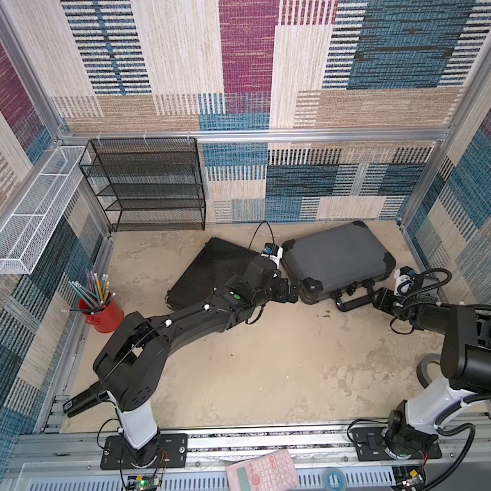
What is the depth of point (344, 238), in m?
1.062
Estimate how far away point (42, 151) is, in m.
0.887
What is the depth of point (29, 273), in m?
0.667
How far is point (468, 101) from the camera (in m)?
0.871
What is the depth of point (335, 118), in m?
0.939
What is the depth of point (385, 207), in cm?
123.0
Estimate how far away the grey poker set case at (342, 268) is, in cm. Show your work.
Actual size ≈ 28.4 cm
Edge pixels: (329, 228), (354, 309)
Size in the image = √((354 − 329)² + (309 − 228)²) = 85 px
Focal length ≈ 310 px
Depth = focal length × actual size / size in the image = 310 × 28.4 / 85 = 103.6 cm
